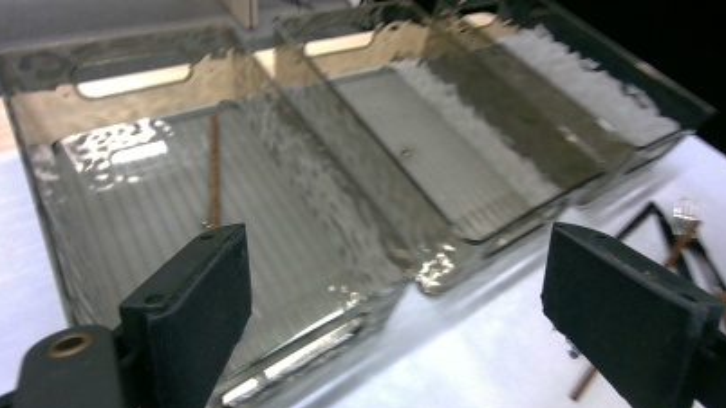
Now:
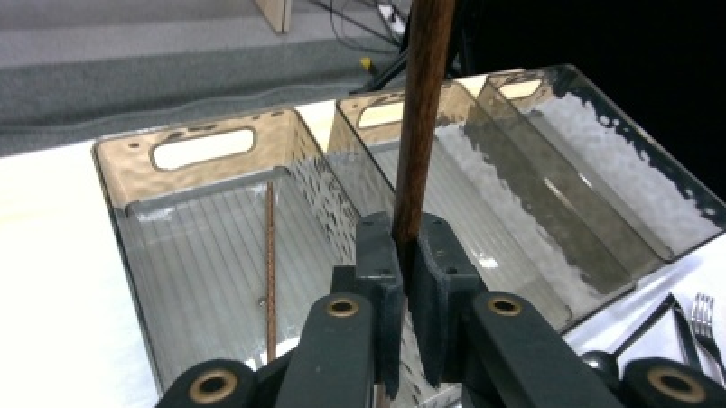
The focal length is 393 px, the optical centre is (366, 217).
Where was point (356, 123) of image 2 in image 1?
[302, 49]
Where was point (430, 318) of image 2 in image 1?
on the gripper
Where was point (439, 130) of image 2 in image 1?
[395, 64]
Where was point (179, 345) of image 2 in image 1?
[112, 270]
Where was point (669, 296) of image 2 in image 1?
[650, 204]
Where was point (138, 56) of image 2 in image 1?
hidden
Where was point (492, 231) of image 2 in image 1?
[457, 152]
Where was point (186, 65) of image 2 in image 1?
hidden
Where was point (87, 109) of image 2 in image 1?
hidden
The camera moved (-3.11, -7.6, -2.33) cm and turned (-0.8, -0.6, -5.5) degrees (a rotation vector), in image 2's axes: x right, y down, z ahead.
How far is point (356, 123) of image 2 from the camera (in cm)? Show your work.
Same point in image 1: (302, 49)
Lens distortion: small
With the camera's turn undone = (302, 49) rotated by (0.8, 0.6, 5.5) degrees = (323, 38)
Parallax in y = 38 - 123 = -85 px
Pixels from centre = 38 - 217 = -179 px
Depth = (focal length × move down - pixels from centre × move ahead) / parallax = (393 × (-7.6) - (-179) × (-2.33)) / (-85) = (-2986.8 - 417.07) / (-85) = -3403.87 / (-85) = 40.0 cm
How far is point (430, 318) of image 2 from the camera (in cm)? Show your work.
Same point in image 1: it moves with the camera, so can't triangulate
Depth ≈ 8.3 cm
